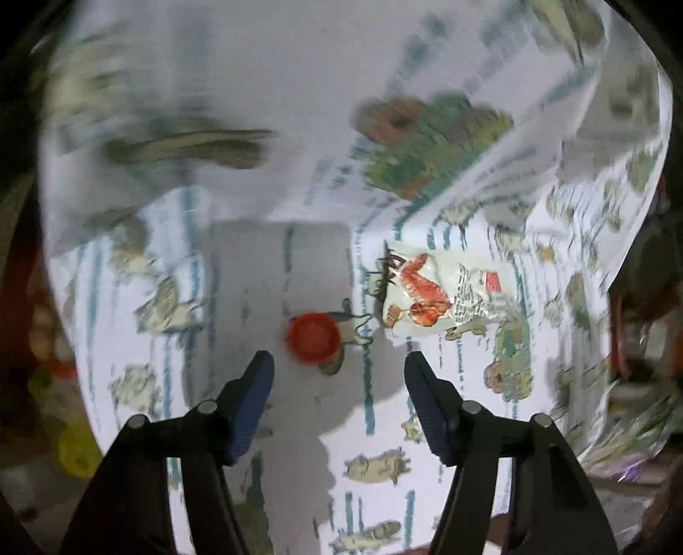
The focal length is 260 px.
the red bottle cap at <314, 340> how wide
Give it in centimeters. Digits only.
3.1

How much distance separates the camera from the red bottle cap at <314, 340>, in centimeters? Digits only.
15.0

